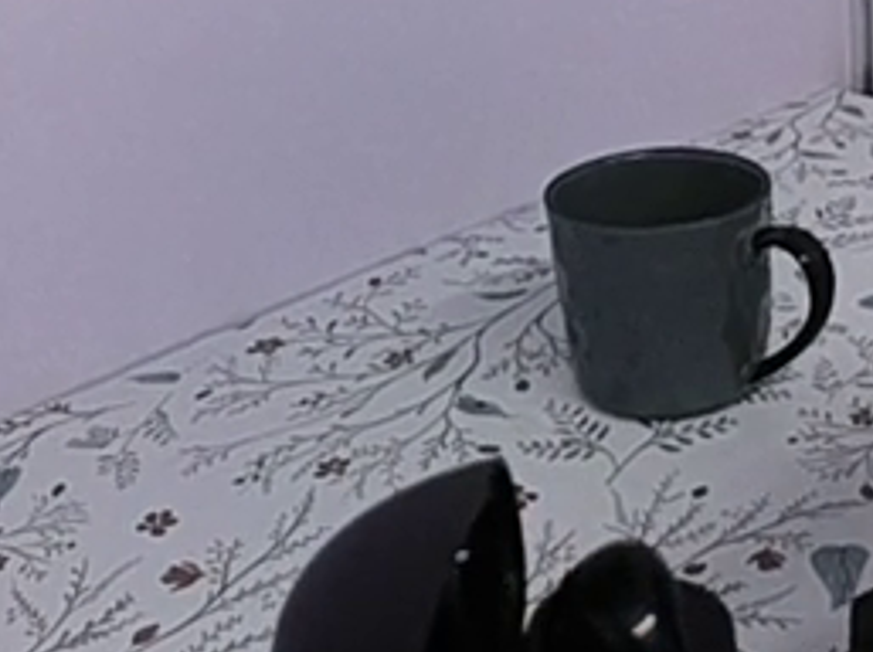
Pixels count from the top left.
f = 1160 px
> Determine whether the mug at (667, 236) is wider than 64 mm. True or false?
true
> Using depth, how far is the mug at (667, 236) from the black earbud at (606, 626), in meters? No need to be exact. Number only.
0.32
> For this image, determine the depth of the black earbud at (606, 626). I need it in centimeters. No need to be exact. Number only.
10
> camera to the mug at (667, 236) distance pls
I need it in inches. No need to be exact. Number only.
16
